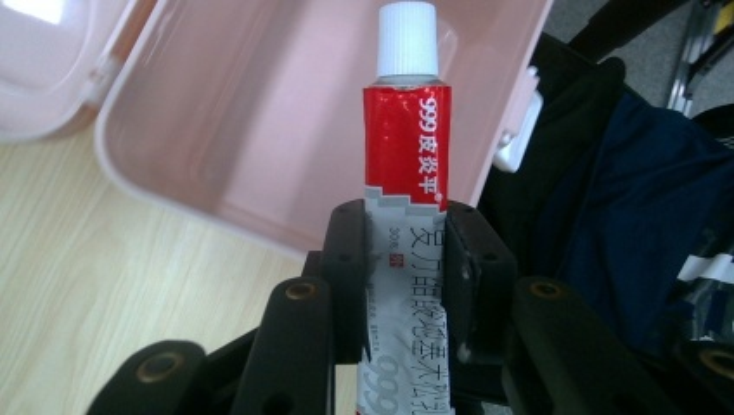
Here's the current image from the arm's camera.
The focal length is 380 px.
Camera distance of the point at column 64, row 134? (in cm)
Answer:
25.0 cm.
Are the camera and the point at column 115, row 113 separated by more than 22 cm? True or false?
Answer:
False.
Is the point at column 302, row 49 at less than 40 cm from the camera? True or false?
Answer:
True.
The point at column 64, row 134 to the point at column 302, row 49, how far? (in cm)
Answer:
17.2 cm.
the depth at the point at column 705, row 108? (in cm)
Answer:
119.5 cm.
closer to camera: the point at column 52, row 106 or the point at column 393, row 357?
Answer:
The point at column 393, row 357.
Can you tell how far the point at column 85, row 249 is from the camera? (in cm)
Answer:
25.3 cm.
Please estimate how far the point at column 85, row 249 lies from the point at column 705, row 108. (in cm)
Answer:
162.3 cm.
